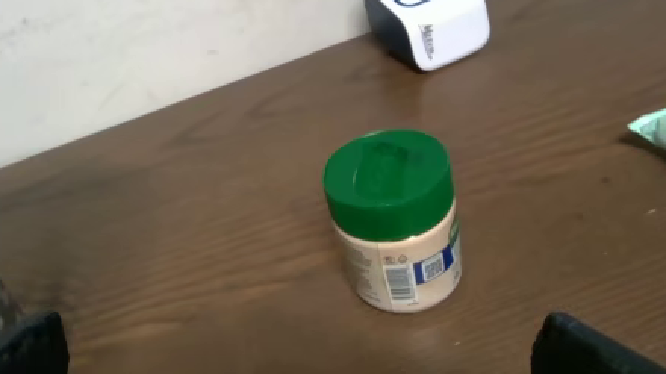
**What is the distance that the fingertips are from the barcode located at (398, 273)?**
0.171 meters

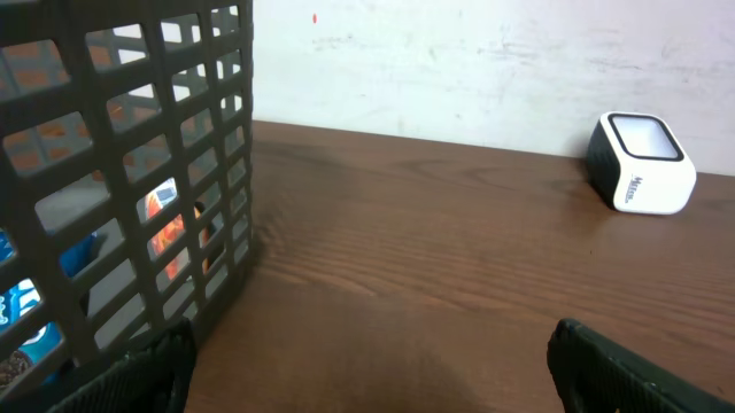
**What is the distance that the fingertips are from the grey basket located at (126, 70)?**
0.134 meters

